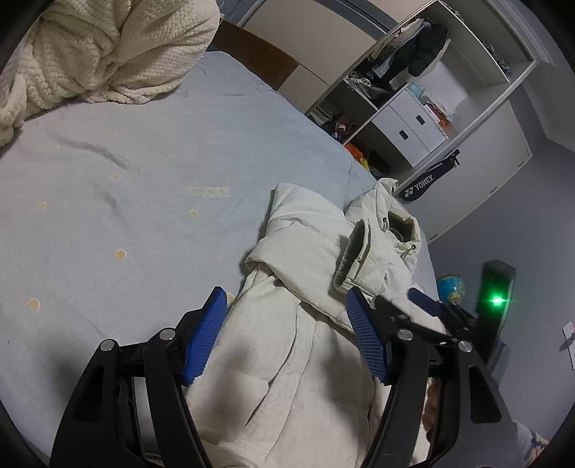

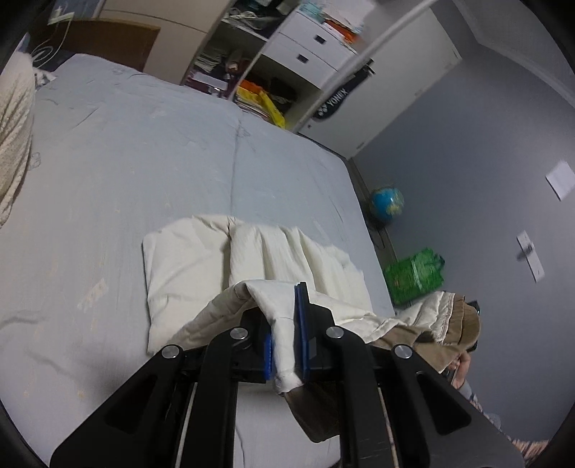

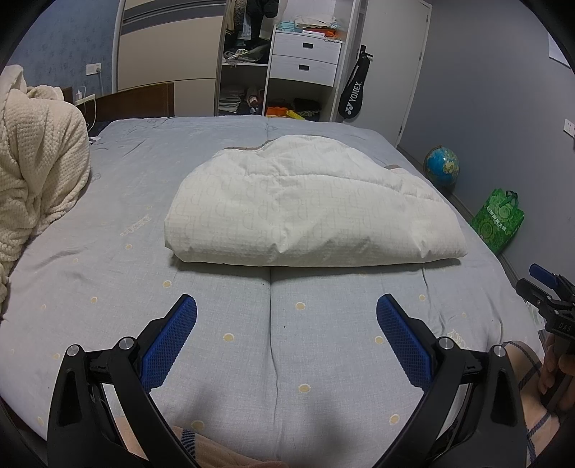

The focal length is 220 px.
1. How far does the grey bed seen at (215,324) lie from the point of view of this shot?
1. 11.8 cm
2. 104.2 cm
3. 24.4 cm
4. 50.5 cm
3.
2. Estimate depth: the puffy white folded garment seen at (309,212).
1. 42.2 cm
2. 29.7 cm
2.
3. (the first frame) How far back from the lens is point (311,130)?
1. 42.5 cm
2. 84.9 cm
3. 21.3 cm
2.
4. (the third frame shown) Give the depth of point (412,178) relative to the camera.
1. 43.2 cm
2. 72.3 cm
1.
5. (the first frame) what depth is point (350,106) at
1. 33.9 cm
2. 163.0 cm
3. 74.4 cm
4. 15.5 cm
2.
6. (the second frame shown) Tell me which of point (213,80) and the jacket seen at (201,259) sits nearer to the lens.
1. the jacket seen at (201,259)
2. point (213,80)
1.
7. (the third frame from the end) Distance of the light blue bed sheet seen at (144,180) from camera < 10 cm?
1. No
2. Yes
1.
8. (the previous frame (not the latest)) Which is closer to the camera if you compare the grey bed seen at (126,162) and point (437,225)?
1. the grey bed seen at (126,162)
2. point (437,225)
1.
